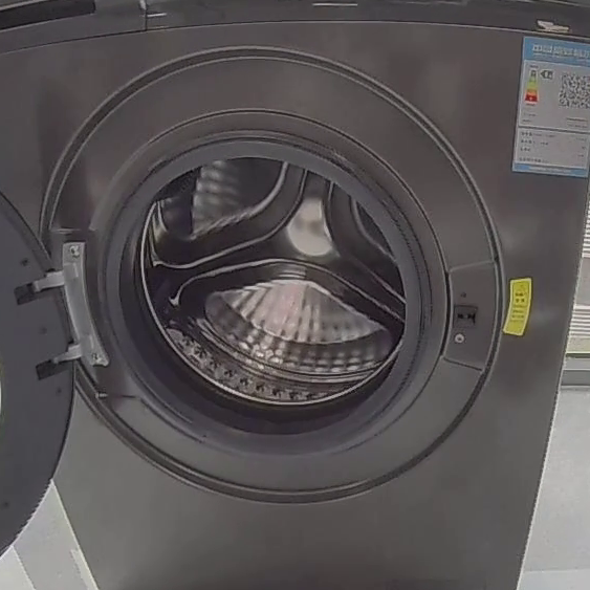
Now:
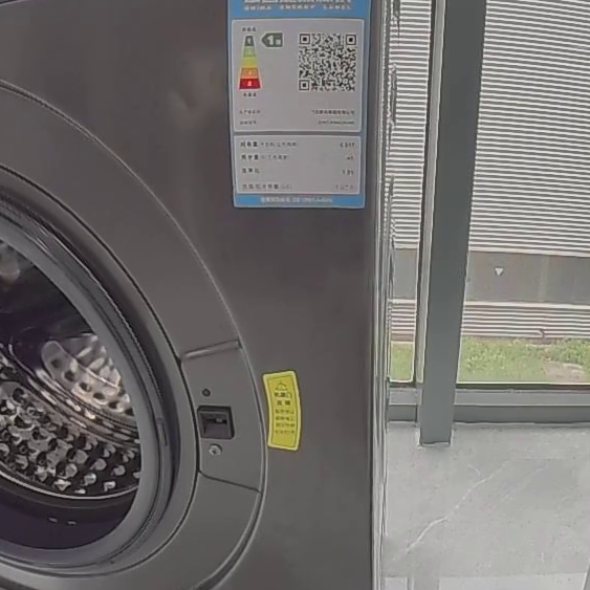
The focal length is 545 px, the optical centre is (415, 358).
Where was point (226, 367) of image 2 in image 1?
[482, 277]
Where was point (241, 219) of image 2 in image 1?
[513, 178]
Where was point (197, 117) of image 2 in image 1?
[495, 113]
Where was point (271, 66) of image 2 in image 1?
[544, 89]
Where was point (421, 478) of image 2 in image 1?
hidden
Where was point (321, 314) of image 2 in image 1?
[553, 242]
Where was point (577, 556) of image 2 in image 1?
out of view
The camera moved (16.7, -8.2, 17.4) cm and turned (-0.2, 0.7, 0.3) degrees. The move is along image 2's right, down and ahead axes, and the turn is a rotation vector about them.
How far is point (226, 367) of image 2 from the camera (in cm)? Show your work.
In image 1: (482, 277)
Lens distortion: small
With the camera's turn undone = (482, 277) rotated by (0.2, -0.7, -0.3) degrees = (475, 275)
Disparity in x = 475 - 226 = 249 px
Pixels from centre = 475 - 415 = 60 px
Depth = (focal length · move right - pixels from centre · move ahead) / disparity = (545 · 16.7 - 60 · 17.4) / 249 = (9101.5 - 1044) / 249 = 8057.5 / 249 = 32.4 cm
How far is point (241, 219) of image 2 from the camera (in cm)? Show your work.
In image 1: (513, 178)
Lens distortion: too large to triangulate
Depth by eye ≈ 27.2 cm
